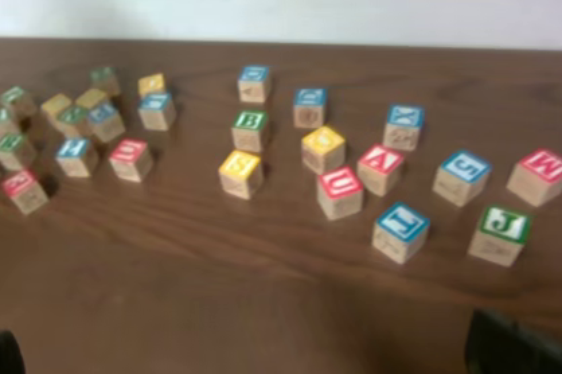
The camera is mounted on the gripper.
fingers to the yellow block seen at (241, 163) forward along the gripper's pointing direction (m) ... 0.31
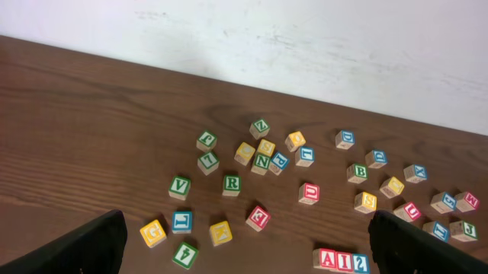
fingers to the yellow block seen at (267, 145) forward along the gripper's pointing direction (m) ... 0.38
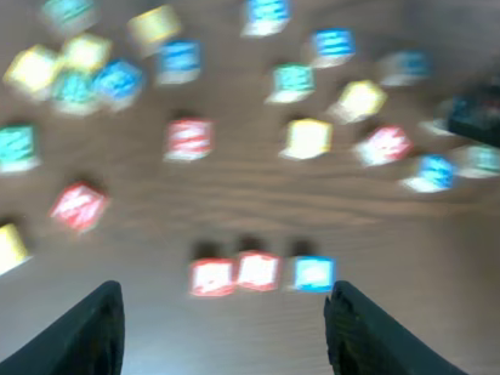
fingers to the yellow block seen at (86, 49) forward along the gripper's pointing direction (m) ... 0.30
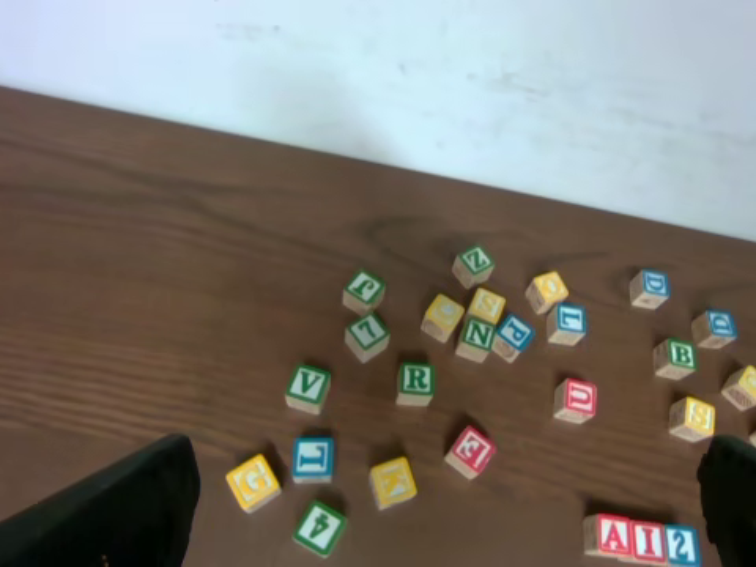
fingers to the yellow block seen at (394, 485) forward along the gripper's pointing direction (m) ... 0.22
